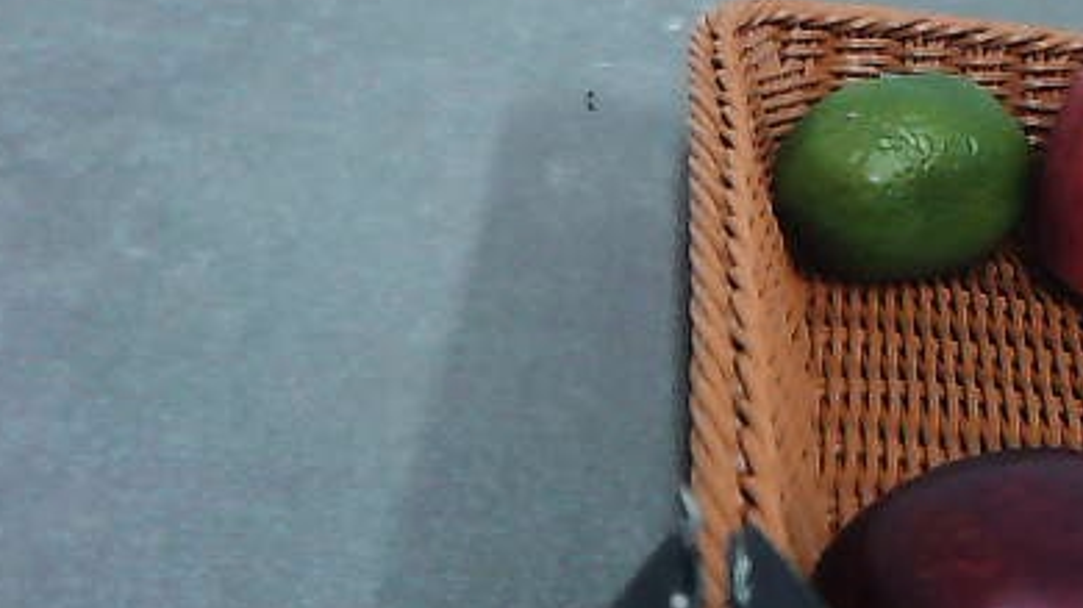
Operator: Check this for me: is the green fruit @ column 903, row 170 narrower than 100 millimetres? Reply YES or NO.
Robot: YES
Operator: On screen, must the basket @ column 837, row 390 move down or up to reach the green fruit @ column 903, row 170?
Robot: up
